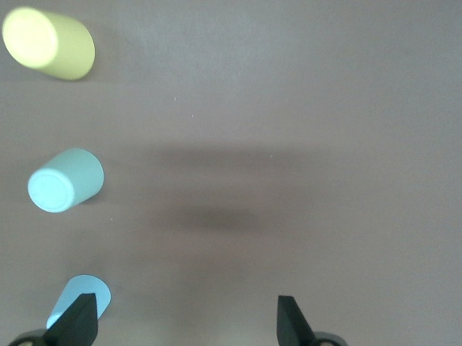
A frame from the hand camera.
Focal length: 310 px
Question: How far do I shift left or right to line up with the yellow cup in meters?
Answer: 0.156 left

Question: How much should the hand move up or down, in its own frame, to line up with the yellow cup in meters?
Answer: 0.195 up

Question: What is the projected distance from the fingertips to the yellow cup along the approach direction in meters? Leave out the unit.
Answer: 0.178

